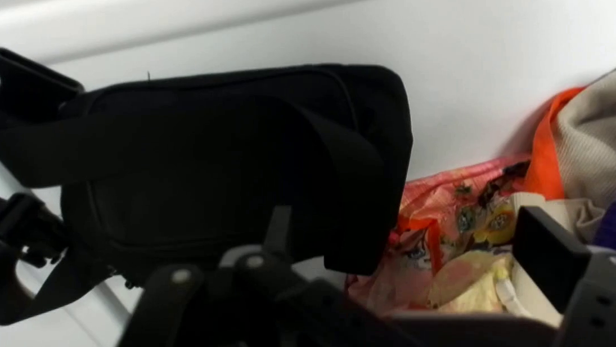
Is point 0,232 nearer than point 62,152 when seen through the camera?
No

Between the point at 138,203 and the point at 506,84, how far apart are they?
0.270m

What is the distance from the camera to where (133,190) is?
0.248 metres

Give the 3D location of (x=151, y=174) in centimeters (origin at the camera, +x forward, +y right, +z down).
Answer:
(24.7, -9.2, 0.1)

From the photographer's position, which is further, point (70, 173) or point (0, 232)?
point (0, 232)

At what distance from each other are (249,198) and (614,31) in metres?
0.283

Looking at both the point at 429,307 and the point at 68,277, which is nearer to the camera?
the point at 429,307

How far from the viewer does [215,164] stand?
248mm

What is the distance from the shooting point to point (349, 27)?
0.891 feet

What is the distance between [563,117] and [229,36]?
253 millimetres

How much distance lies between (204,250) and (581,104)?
0.296 meters

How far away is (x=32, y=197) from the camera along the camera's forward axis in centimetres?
32.4

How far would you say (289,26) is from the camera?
10.54 inches

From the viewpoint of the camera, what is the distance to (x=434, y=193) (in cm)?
36.0

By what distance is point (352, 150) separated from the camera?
240 mm

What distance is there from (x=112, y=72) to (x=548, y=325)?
279 mm

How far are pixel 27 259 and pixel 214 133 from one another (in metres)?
0.212

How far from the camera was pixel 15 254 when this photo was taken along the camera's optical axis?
329 millimetres

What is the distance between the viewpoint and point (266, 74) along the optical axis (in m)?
0.267

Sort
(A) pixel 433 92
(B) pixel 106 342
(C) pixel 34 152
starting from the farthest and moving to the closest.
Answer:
(B) pixel 106 342 > (A) pixel 433 92 > (C) pixel 34 152

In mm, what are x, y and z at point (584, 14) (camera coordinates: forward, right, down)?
(279, 191, -110)

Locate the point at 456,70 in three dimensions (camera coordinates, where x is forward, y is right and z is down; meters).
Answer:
(0.296, 0.108, -0.075)

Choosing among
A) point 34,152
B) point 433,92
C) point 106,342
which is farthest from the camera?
point 106,342
